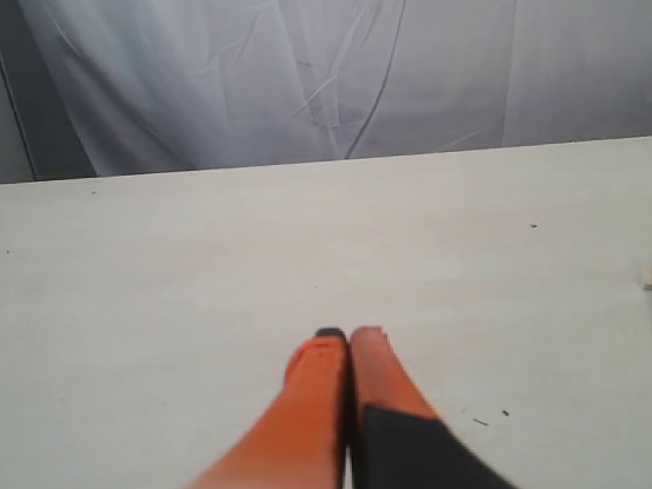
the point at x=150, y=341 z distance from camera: 16.7 inches
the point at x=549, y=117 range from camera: 32.7 inches
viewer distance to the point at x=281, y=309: 17.7 inches
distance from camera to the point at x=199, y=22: 28.9 inches
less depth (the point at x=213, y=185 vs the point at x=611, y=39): the point at x=213, y=185
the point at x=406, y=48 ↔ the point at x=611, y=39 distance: 11.1 inches
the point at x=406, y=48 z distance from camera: 29.8 inches
